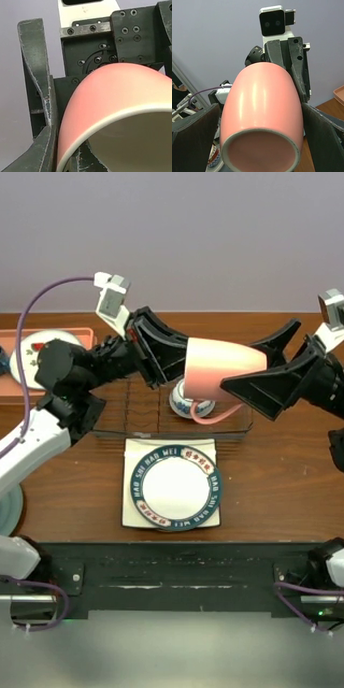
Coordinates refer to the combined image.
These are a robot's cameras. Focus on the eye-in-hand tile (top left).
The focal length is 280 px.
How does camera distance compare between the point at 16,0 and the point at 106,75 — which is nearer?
the point at 106,75

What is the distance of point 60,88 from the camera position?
23.7cm

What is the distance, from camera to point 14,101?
731 millimetres

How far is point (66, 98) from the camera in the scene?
23.6cm

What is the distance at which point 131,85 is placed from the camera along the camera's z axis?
0.127 m

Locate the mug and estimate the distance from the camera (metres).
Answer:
(153,129), 0.176 metres

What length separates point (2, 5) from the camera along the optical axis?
637 millimetres

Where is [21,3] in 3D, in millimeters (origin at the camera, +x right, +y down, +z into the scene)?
(-151, -191, 641)

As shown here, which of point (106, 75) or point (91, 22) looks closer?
point (106, 75)

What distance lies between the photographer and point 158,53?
242mm

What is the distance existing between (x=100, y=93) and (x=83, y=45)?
134 millimetres

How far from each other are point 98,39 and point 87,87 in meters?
0.117

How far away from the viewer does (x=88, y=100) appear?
5.14 inches

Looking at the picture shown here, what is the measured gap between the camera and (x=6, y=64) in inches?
27.20

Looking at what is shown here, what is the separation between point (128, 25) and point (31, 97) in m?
0.104

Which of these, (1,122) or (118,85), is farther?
(1,122)

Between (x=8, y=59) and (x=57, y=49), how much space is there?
0.415 feet

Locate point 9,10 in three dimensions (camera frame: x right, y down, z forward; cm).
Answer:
(-18.0, -17.6, 64.3)
